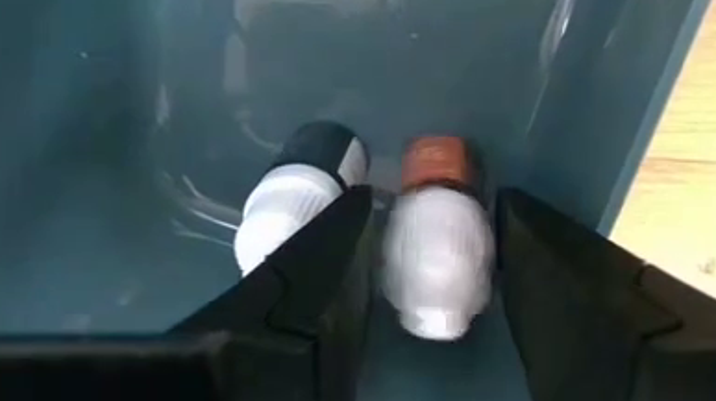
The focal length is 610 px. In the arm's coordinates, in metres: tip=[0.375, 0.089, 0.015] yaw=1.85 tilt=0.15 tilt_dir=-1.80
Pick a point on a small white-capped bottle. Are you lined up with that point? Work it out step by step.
Small white-capped bottle: pixel (439, 254)
Spot straight below the gripper: (442, 215)
Error right in the picture ≈ 0.001 m
Error up in the picture ≈ 0.002 m
Picture right, in the arm's axes = (cos(yaw), sin(yaw)) = (cos(1.85), sin(1.85)) = (-0.276, 0.961)
Picture up, in the arm's axes = (-sin(yaw), cos(yaw)) = (-0.961, -0.276)
Move = error right · picture right + error up · picture up = 0.001 · (-0.276, 0.961) + 0.002 · (-0.961, -0.276) = (-0.002, 0.000) m
New position = tip + move = (0.375, 0.089) + (-0.002, 0.000) = (0.373, 0.089) m
Length of the move = √((-0.002)² + 0.000²) = 0.002 m
Lined up (within 0.02 m)? 0.002 < 0.02, so yes
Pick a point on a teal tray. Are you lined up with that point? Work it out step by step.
Teal tray: pixel (19, 58)
Spot straight below the gripper: (442, 215)
Error right in the picture ≈ -0.068 m
Error up in the picture ≈ 0.030 m
Picture right, in the arm's axes = (cos(yaw), sin(yaw)) = (cos(1.85), sin(1.85)) = (-0.276, 0.961)
Picture up, in the arm's axes = (-sin(yaw), cos(yaw)) = (-0.961, -0.276)
Move = error right · picture right + error up · picture up = -0.068 · (-0.276, 0.961) + 0.030 · (-0.961, -0.276) = (-0.010, -0.074) m
New position = tip + move = (0.375, 0.089) + (-0.010, -0.074) = (0.365, 0.015) m
Length of the move = √((-0.010)² + (-0.074)²) = 0.075 m
Lined up (within 0.02 m)? 0.075 ≥ 0.02, so no
